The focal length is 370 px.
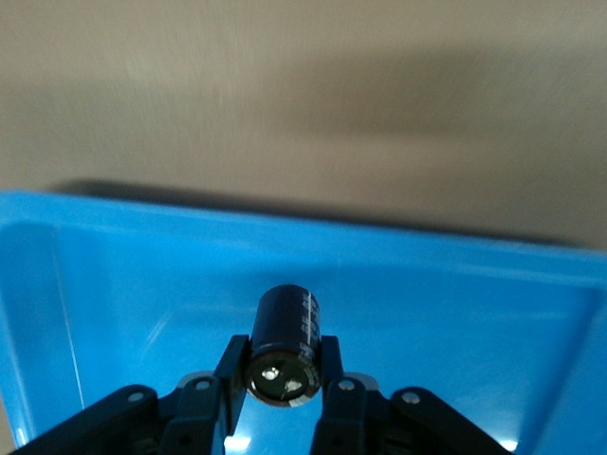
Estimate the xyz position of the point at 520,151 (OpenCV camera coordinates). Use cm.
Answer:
(9.5, -3.6, 16.2)

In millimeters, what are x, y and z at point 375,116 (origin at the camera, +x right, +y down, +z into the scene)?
(30, -50, 160)

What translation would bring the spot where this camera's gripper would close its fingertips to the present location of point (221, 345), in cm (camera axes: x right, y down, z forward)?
(-3.8, 0.3, 4.6)

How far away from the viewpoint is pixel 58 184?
0.594 ft

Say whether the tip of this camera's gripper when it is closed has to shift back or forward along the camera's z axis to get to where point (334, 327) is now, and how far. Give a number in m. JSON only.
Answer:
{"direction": "forward", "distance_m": 0.036}

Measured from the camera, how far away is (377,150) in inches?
6.52

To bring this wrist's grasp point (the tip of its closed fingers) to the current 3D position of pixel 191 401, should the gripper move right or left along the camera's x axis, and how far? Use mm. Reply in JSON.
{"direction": "left", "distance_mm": 24}

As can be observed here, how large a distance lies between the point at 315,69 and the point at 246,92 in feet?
0.103

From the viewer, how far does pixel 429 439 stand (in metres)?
0.094

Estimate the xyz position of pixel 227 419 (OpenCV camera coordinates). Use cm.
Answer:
(-2.7, 6.4, 12.5)

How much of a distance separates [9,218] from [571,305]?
0.268m

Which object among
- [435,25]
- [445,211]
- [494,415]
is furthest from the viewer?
[494,415]

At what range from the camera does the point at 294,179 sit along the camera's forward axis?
173mm

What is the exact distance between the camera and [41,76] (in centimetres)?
16.3

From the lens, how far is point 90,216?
0.154 m

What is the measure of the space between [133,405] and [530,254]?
151mm

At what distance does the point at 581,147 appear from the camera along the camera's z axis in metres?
0.159

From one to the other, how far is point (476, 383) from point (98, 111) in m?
0.243

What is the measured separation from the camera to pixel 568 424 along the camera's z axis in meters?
0.204

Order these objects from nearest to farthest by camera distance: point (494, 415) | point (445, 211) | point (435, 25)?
point (435, 25) → point (445, 211) → point (494, 415)

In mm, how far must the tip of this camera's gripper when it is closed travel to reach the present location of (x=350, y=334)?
51

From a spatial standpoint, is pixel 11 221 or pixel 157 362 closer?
pixel 11 221

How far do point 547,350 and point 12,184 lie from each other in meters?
0.292

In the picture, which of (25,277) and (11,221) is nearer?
(11,221)

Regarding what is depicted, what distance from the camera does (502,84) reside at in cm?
15.3

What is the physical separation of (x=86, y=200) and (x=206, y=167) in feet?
0.171

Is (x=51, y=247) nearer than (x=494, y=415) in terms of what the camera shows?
Yes
